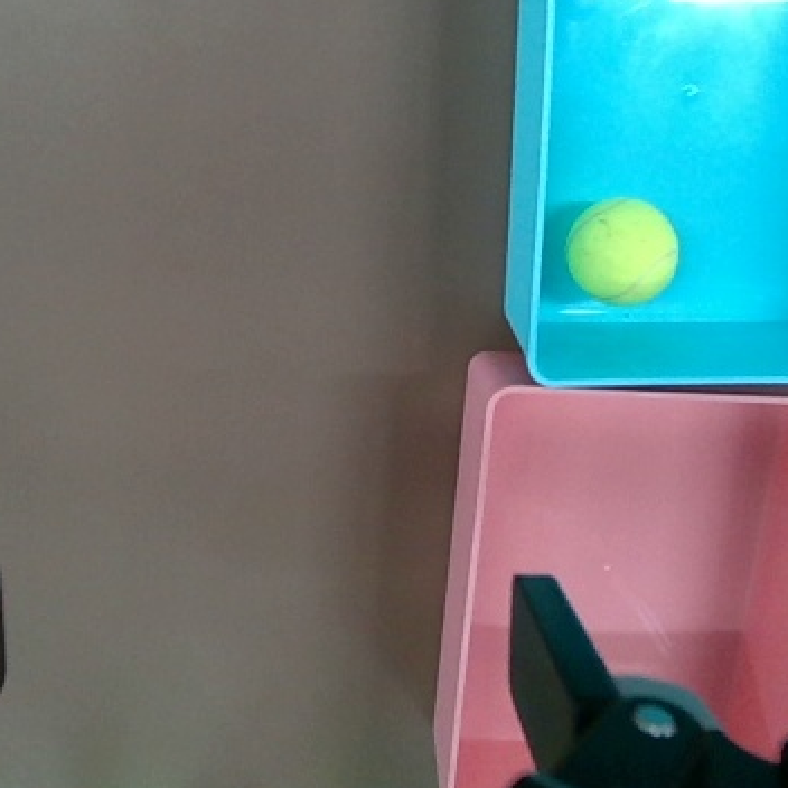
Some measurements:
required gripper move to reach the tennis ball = right: 0.19 meters, then up: 0.04 meters, then forward: 0.35 meters
